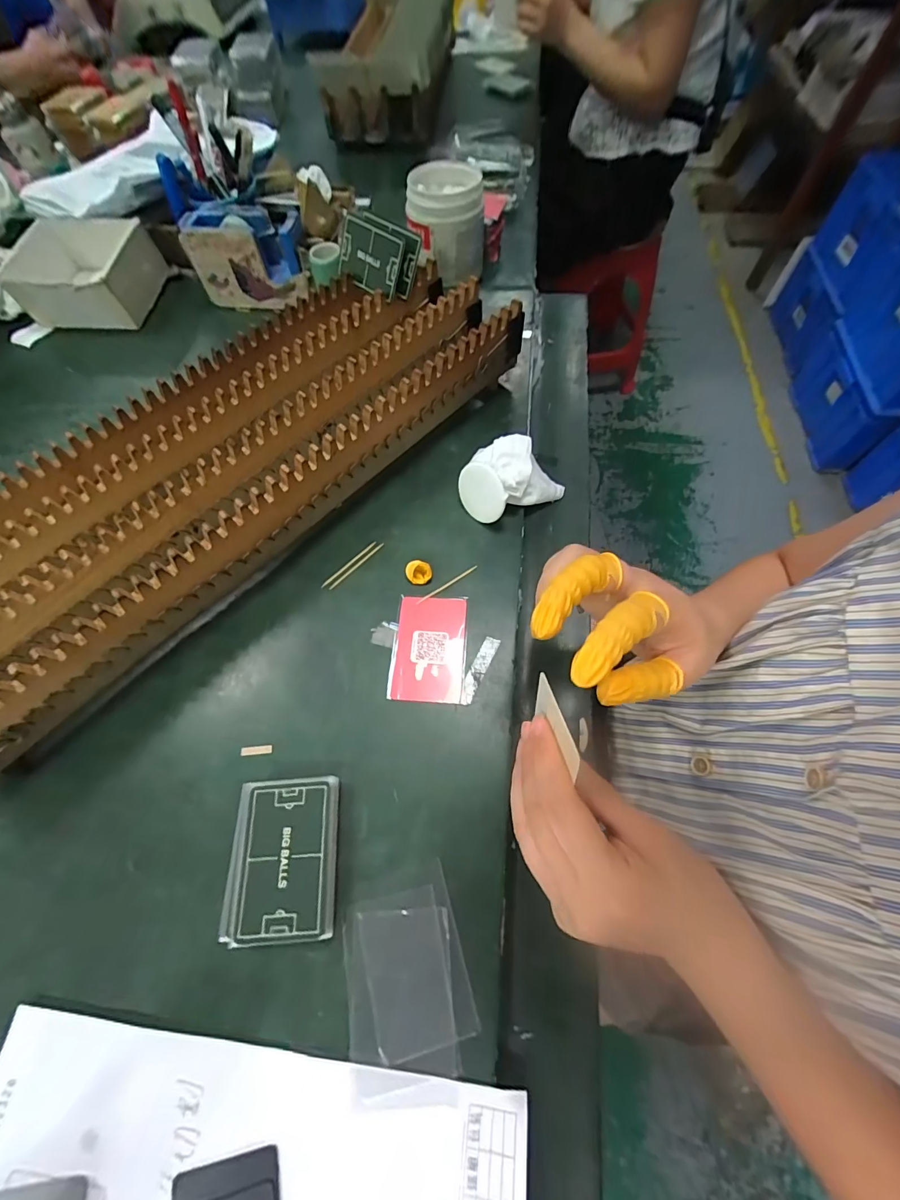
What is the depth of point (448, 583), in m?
0.355
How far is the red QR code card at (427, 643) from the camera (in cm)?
33.5
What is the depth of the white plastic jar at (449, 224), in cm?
52.7
